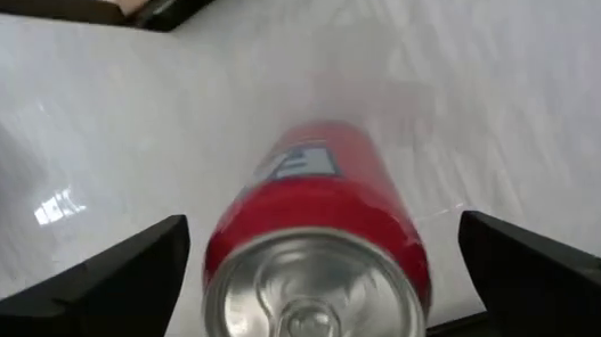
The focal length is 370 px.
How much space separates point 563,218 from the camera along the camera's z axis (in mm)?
199

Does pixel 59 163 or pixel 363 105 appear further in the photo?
pixel 59 163

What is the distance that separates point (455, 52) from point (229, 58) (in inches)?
4.53

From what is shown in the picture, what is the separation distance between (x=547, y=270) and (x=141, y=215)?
0.684 feet

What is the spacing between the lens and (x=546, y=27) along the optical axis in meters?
0.178

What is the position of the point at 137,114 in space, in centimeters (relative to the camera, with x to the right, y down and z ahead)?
(-9.3, -3.1, 20.5)

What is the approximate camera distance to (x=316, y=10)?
0.184 m

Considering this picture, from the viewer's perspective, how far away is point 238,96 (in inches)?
7.80

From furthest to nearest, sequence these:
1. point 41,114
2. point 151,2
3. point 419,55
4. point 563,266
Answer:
point 41,114 → point 419,55 → point 151,2 → point 563,266

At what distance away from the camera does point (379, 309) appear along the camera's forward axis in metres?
0.083

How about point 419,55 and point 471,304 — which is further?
point 471,304

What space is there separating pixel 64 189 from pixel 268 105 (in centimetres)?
14.0

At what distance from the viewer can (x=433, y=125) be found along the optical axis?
0.634 ft

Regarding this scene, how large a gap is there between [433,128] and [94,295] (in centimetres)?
17.4

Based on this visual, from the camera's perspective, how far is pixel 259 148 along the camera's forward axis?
0.670 ft

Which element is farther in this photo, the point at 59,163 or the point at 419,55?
the point at 59,163

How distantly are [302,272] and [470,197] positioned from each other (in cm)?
15.0

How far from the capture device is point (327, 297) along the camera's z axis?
8.3cm

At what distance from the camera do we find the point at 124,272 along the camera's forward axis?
72mm

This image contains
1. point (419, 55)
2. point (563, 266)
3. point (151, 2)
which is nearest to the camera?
point (563, 266)

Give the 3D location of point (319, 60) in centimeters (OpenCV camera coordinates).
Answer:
(1.0, -5.6, 19.0)

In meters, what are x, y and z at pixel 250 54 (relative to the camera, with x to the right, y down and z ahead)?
(-0.027, -0.060, 0.192)

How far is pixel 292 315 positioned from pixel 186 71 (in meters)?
0.156
